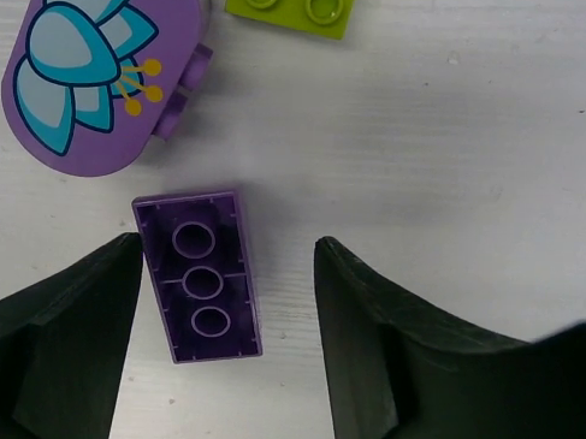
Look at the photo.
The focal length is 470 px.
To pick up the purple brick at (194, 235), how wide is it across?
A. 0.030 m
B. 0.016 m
A
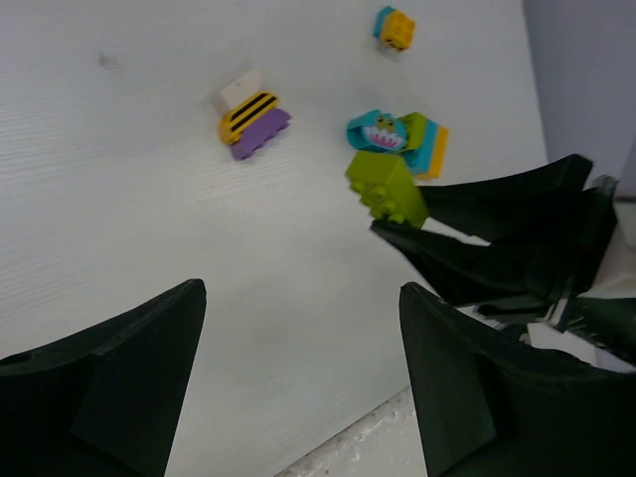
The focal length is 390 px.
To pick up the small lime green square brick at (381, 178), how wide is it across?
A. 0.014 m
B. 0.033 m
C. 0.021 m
B
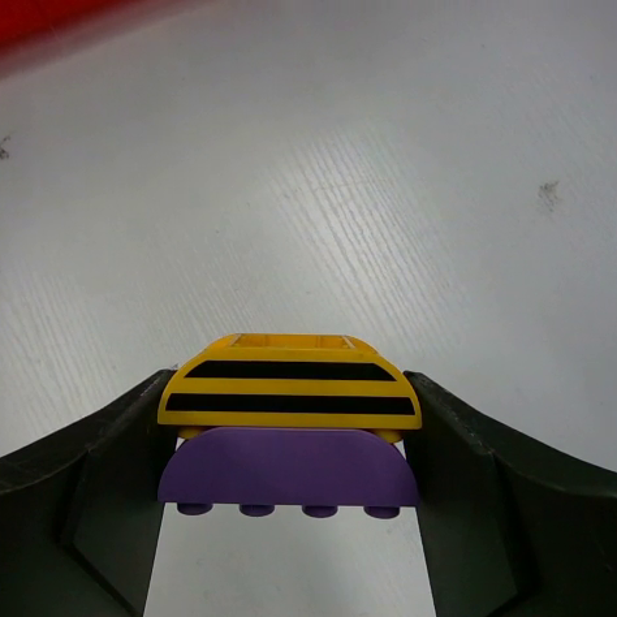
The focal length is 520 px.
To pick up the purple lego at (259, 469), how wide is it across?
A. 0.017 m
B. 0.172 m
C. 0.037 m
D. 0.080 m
A
